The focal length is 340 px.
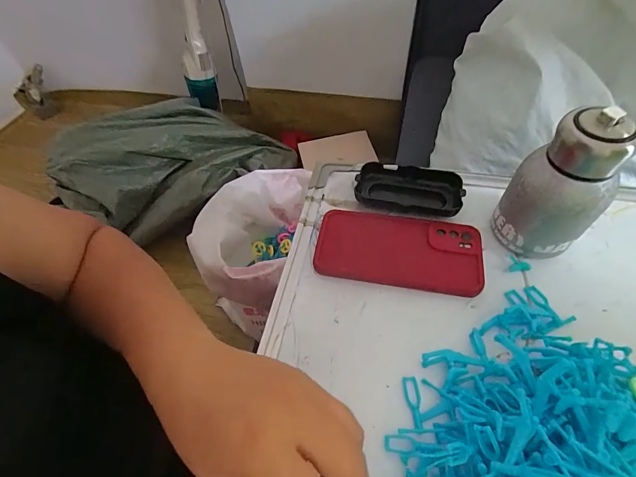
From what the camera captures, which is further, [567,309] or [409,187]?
[409,187]

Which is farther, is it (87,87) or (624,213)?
(87,87)

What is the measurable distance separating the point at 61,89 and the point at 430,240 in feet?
5.952

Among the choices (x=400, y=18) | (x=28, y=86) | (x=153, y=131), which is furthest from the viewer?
(x=28, y=86)

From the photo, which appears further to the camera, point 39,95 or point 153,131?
point 39,95

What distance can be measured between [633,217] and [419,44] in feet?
2.649

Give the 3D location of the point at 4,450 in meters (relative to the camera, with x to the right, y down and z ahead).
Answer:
(-0.357, 0.241, 0.388)

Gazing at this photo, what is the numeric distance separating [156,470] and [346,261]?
36.3 centimetres

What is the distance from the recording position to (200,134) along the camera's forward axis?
1012mm

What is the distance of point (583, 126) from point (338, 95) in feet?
2.912

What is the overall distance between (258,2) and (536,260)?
0.685 m

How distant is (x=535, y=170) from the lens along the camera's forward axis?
28.4 centimetres

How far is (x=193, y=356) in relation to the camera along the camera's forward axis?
23.2 centimetres

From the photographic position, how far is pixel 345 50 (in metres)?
0.866

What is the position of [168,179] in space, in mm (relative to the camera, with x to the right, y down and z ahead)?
(-438, -175, 1000)

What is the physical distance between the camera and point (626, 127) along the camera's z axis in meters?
0.239

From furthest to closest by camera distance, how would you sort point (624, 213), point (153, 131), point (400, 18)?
point (153, 131)
point (400, 18)
point (624, 213)

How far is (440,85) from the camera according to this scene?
0.970 meters

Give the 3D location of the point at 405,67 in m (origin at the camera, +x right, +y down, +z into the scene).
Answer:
(0.259, -0.507, 1.007)

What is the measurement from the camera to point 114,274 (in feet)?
0.995

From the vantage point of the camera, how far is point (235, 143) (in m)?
1.023

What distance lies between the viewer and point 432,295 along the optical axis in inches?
12.54

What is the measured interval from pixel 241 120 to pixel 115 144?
42.8 centimetres
